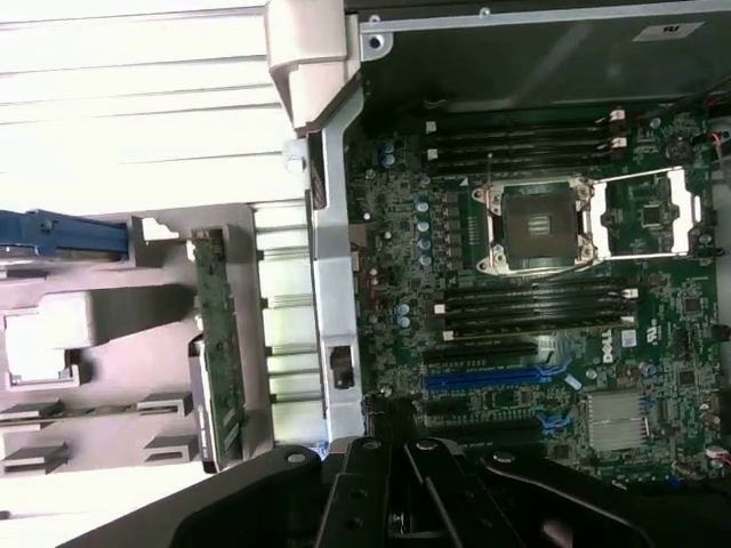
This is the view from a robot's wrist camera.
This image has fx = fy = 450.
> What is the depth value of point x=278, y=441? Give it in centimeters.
Roughly 37.2 cm.
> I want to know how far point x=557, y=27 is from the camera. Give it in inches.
Maybe 8.5 in.
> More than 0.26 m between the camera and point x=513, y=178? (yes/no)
yes
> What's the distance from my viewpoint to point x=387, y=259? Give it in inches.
Somewhere near 13.8 in.
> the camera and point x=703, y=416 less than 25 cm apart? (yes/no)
no
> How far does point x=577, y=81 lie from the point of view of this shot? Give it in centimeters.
Looks like 30.6 cm.
